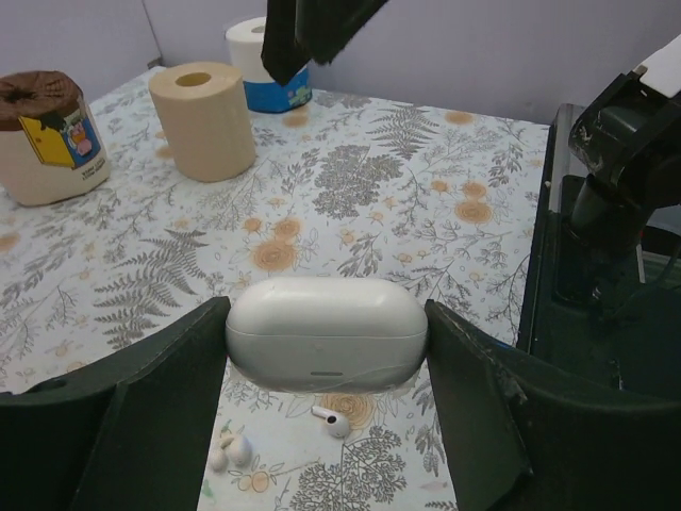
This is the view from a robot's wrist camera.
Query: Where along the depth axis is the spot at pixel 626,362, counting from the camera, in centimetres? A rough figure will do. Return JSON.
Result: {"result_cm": 32}
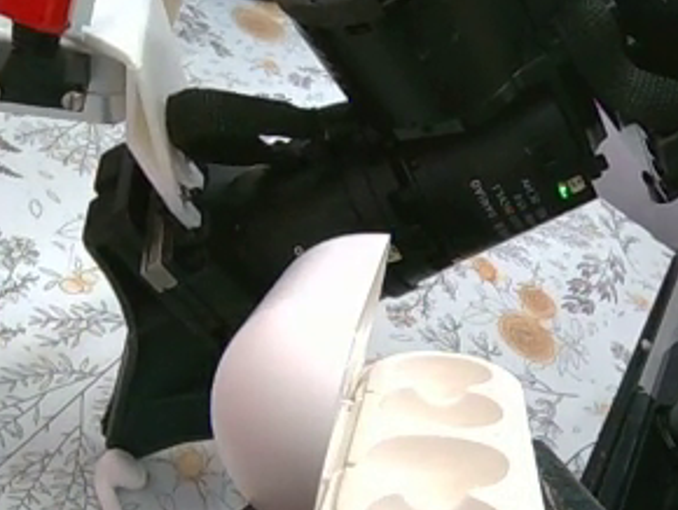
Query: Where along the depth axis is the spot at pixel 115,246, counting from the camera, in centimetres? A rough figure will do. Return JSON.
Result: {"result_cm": 27}
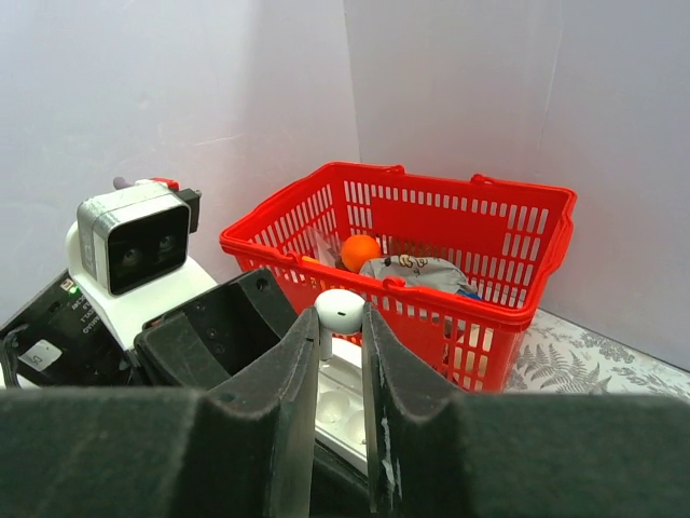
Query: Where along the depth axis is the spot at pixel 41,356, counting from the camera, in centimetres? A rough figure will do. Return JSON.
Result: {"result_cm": 23}
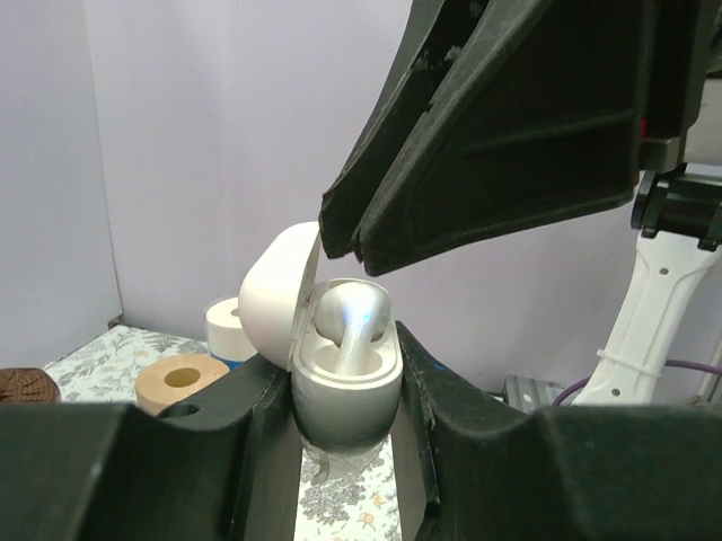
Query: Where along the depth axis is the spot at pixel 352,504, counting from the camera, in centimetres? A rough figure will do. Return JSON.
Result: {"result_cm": 49}
